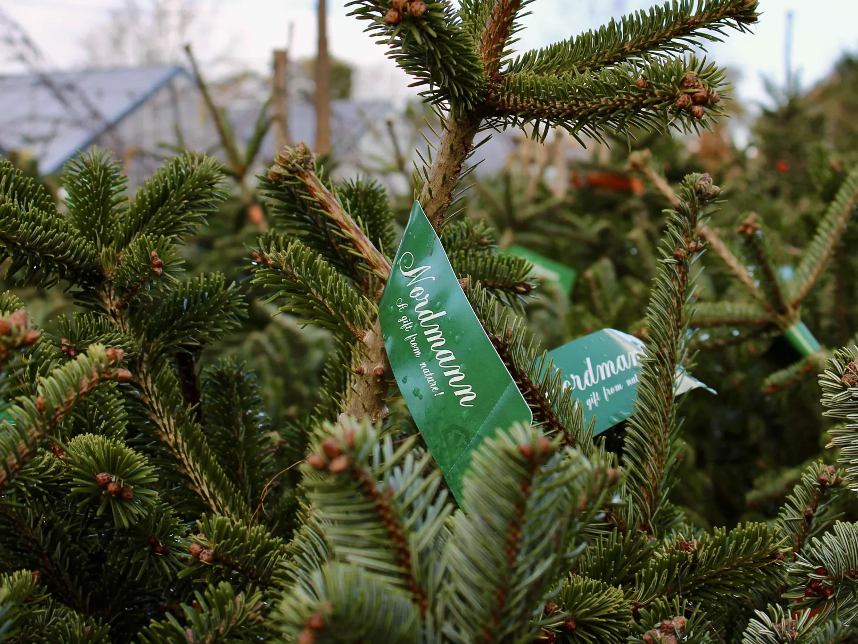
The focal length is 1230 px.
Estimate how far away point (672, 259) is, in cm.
61.2
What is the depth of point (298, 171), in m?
0.608
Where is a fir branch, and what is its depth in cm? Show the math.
Pixel: (665, 354)
Edge pixels: (635, 526), (692, 174)
Apparent span = √((692 - 635)² + (526 - 174)²) = 357 px
Actual span ≈ 17.7 cm
Distance from the camera = focal length · actual span / apparent span = 1230 · 17.7 / 357 = 61.0 cm
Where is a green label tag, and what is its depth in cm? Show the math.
Pixel: (443, 355)
Edge pixels: (416, 203), (460, 500)
Apparent span = √((460 - 416)² + (500 - 203)²) = 300 px
Actual span ≈ 14.3 cm
Distance from the camera = focal length · actual span / apparent span = 1230 · 14.3 / 300 = 58.6 cm
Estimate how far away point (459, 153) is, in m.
0.602
